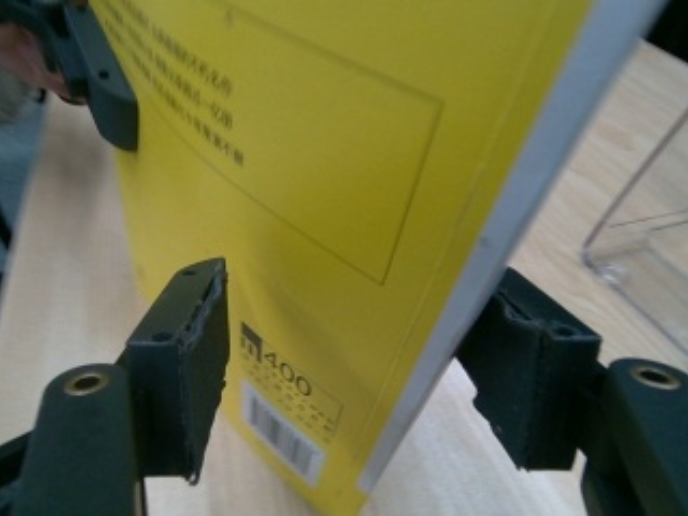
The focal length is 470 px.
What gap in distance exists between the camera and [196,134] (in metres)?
0.10

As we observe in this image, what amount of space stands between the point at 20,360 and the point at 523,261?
0.25m

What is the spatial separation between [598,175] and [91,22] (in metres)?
0.32

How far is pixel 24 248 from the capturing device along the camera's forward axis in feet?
0.74

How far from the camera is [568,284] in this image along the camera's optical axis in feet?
0.85

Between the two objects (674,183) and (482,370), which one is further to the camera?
(674,183)

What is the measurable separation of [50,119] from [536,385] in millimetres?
350

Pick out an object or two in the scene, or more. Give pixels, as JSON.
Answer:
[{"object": "yellow back cover", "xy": [278, 162]}, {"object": "clear organizer", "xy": [686, 248]}]

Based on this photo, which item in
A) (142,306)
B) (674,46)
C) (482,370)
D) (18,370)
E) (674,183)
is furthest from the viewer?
(674,46)

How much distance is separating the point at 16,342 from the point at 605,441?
215mm

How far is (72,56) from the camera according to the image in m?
0.13

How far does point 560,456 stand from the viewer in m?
0.08

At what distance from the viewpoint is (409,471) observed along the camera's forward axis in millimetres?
177

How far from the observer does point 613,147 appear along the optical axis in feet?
1.20

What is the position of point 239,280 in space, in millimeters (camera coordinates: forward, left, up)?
(125, 28, -6)

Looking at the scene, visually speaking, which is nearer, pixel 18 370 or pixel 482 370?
pixel 482 370

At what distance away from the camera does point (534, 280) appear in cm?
25.6

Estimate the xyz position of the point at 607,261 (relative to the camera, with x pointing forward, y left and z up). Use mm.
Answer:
(272, -145, -2)
